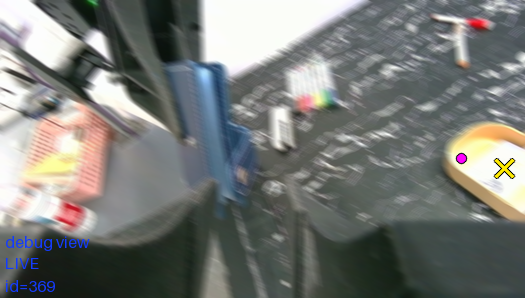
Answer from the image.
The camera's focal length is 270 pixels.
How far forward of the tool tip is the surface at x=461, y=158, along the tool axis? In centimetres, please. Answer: Still 17.3 centimetres.
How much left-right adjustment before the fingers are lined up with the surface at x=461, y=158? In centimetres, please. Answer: From here, 32.1 centimetres right.
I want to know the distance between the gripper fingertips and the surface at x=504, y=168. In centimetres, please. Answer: I estimate 41.9 centimetres.
